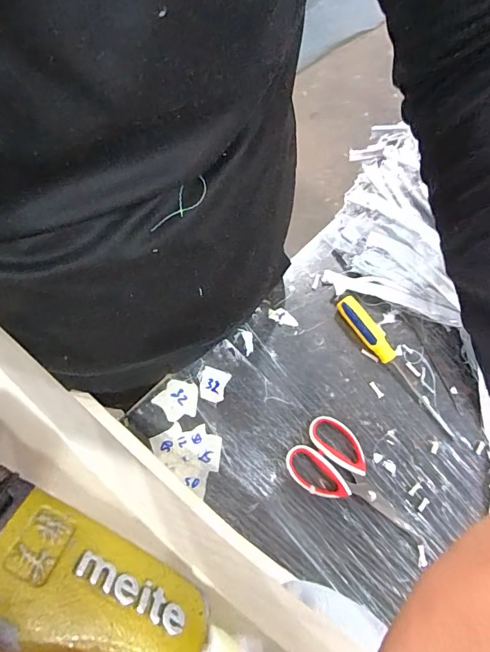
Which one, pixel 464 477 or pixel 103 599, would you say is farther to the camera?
pixel 464 477

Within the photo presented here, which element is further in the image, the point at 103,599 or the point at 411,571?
the point at 411,571

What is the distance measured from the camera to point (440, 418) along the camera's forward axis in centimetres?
61.8

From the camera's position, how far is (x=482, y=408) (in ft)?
2.008

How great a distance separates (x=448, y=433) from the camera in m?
0.610

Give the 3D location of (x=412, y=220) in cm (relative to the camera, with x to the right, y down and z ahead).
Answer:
(23.4, -14.8, 59.7)

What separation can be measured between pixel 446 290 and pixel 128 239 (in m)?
0.479

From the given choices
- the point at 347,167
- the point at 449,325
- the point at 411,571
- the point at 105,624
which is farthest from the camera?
the point at 347,167

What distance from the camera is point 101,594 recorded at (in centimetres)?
13.2

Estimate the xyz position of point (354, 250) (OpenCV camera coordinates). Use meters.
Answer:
(0.168, -0.116, 0.658)

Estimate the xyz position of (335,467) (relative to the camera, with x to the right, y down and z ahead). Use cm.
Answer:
(12.5, 19.6, 59.1)

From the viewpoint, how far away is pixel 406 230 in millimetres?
587

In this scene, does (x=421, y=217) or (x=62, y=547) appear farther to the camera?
(x=421, y=217)

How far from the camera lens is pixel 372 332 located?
629 millimetres

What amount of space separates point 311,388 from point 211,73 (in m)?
0.488

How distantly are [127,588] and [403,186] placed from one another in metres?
0.609

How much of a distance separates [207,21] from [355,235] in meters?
0.506

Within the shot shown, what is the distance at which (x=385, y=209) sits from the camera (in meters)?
0.623

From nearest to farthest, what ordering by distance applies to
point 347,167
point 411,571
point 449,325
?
point 411,571 → point 449,325 → point 347,167

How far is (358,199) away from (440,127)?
0.430 metres

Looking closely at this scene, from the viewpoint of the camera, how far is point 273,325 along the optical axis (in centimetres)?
65.7

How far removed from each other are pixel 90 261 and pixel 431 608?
24.4 centimetres

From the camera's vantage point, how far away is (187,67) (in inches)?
7.64
